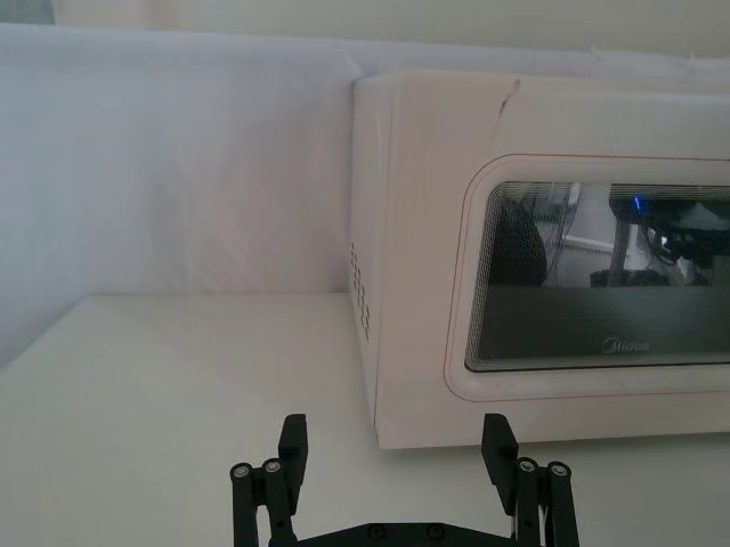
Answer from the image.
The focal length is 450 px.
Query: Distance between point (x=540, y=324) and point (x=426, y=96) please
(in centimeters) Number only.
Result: 16.2
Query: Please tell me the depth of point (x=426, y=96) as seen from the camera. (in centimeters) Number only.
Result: 22.4
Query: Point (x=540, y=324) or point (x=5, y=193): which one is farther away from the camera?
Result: point (x=5, y=193)
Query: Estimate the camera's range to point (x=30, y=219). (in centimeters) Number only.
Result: 50.7
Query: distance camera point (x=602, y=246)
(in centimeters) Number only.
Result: 28.2
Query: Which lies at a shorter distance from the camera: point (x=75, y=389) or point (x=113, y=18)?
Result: point (x=75, y=389)
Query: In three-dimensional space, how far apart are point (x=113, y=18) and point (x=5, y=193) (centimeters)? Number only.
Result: 23.2
